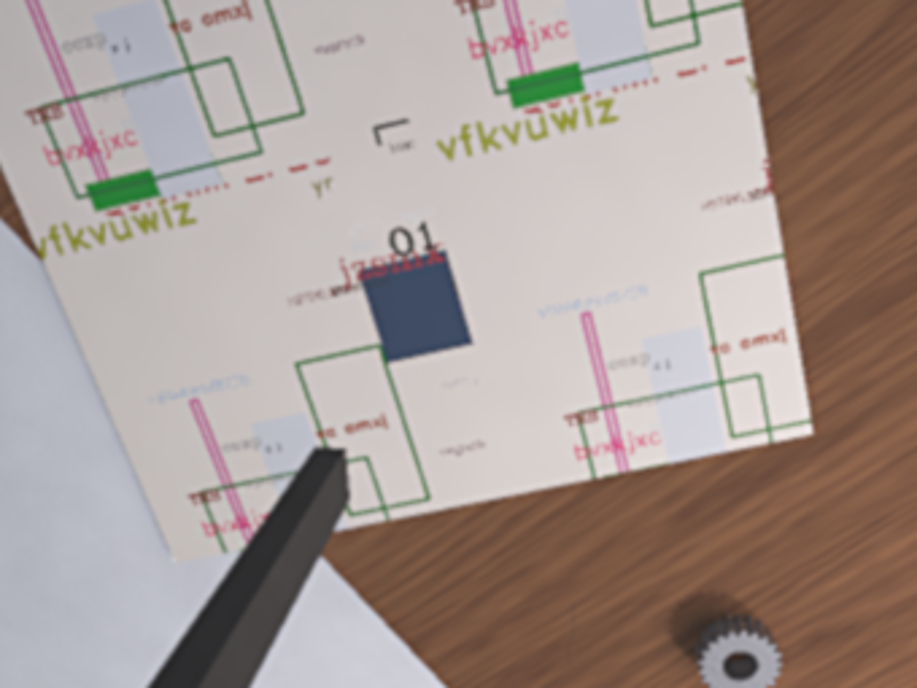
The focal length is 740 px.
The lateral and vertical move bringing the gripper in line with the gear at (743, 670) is 4.5 centimeters right and 12.7 centimeters down.
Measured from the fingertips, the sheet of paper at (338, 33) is 14.1 centimeters away.
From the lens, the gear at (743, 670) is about 24.5 centimeters away.
